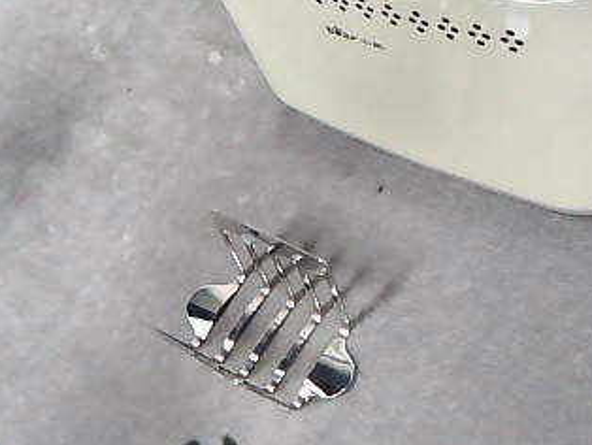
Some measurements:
What's the distance from my viewpoint to the rack at (x=272, y=321) (m)? Leave out the unit. 0.481
What's the distance from my viewpoint to the surface at (x=462, y=312) (m)? Leave out the unit. 0.449
What's the distance from my viewpoint to the surface at (x=589, y=95) (m)? Leave out the unit. 0.355
What's the distance from my viewpoint to the surface at (x=138, y=406) (m)? Leave out the unit. 0.483
What's the distance from my viewpoint to the surface at (x=568, y=295) (m)? Leave out the unit. 0.436
